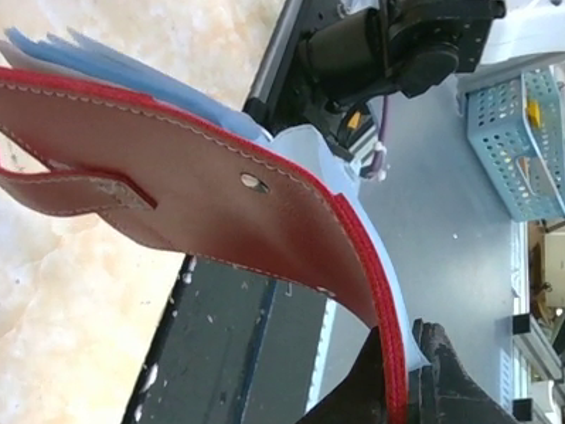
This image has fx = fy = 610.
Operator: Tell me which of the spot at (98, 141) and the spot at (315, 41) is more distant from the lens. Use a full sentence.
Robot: Measured from the camera, the farther of the spot at (98, 141) and the spot at (315, 41) is the spot at (315, 41).
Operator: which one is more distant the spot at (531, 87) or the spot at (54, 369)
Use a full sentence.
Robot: Of the spot at (531, 87) and the spot at (54, 369), the one farther from the camera is the spot at (531, 87).
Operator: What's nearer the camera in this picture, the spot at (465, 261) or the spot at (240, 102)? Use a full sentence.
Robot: Of the spot at (465, 261) and the spot at (240, 102), the lower depth value goes to the spot at (240, 102).
